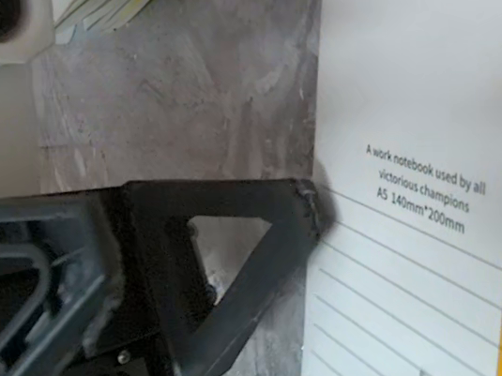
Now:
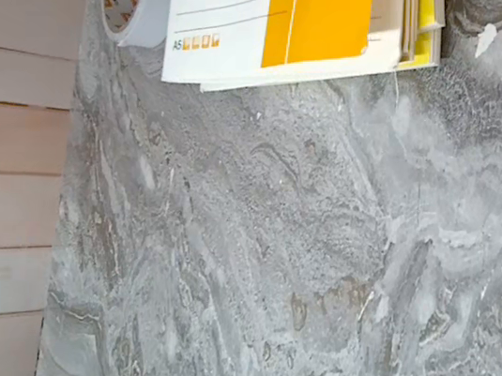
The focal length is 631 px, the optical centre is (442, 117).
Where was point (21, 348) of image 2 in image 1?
out of view
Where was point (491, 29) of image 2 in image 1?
out of view
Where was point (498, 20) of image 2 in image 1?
out of view
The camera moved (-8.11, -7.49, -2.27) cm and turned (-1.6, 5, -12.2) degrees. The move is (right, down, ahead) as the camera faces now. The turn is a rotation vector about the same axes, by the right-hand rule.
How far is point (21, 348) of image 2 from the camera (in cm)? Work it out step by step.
Match in image 1: out of view, so can't triangulate
Estimated depth: about 63.0 cm
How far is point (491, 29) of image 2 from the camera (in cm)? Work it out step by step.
Match in image 1: out of view, so can't triangulate
Estimated depth: about 23.8 cm
